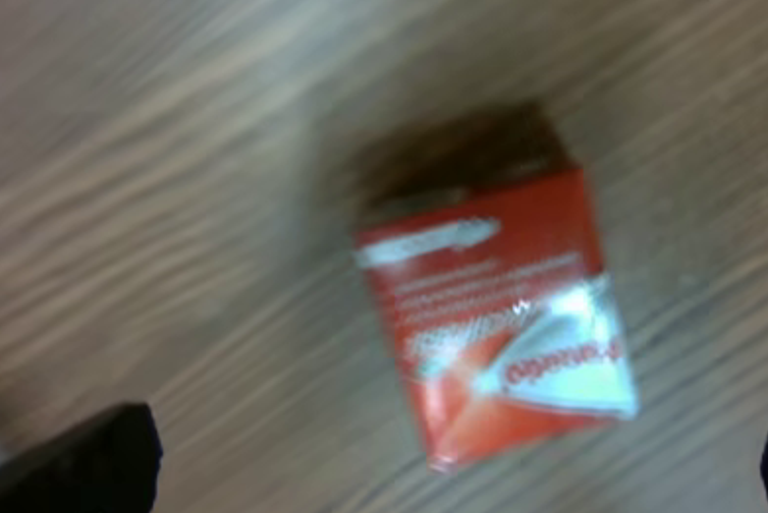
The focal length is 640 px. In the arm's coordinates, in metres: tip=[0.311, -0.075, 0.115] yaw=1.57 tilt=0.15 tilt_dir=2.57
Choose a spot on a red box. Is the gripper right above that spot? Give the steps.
Red box: at (486, 270)
Where the gripper would land: (426, 228)
Gap right in the image ≈ 0.017 m
Gap up in the image ≈ -0.013 m
Image right, in the arm's axes = (cos(yaw), sin(yaw)) = (cos(1.57), sin(1.57)) = (0.001, 1.000)
Image up, in the arm's axes = (-sin(yaw), cos(yaw)) = (-1.000, 0.001)
Move = gap right × image right + gap up × image up = 0.017 × (0.001, 1.000) + (-0.013) × (-1.000, 0.001) = (0.013, 0.017) m
New position = tip + move = (0.311, -0.075) + (0.013, 0.017) = (0.324, -0.058) m
Distance to move = √(0.013² + 0.017²) = 0.021 m
Lined up (within 0.02 m)? 0.021 ≥ 0.02, so no
